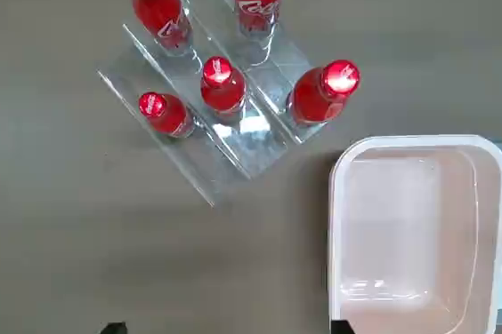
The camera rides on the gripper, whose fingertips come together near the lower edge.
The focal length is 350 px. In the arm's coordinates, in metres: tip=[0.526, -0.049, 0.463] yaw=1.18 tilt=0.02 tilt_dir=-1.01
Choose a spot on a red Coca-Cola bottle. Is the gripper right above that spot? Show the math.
Red Coca-Cola bottle: pixel (157, 6)
Where the gripper would land: (250, 200)
Gap right in the image ~ -0.089 m
Gap up in the image ~ 0.232 m
Image right, in the arm's axes = (cos(yaw), sin(yaw)) = (cos(1.18), sin(1.18)) = (0.381, 0.925)
Image up, in the arm's axes = (-sin(yaw), cos(yaw)) = (-0.925, 0.381)
Move = gap right * image right + gap up * image up = -0.089 * (0.381, 0.925) + 0.232 * (-0.925, 0.381) = (-0.249, 0.006) m
New position = tip + move = (0.526, -0.049) + (-0.249, 0.006) = (0.277, -0.043) m
Length of the move = sqrt((-0.249)**2 + 0.006**2) = 0.249 m
Lined up (within 0.02 m)? 0.249 >= 0.02, so no
